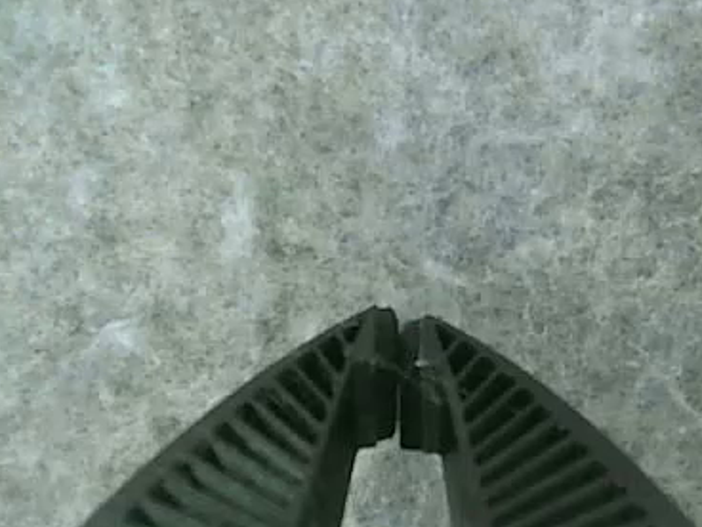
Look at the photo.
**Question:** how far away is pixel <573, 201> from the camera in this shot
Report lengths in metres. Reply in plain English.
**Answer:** Roughly 0.14 m from the viewpoint.

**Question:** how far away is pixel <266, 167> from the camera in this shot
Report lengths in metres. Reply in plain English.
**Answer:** Roughly 0.14 m from the viewpoint.

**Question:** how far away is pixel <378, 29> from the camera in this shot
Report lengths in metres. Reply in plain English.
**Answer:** Roughly 0.14 m from the viewpoint.

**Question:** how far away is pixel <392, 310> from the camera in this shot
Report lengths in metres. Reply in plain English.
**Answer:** Roughly 0.14 m from the viewpoint.

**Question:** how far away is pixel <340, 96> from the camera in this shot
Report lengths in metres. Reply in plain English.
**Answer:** Roughly 0.14 m from the viewpoint.

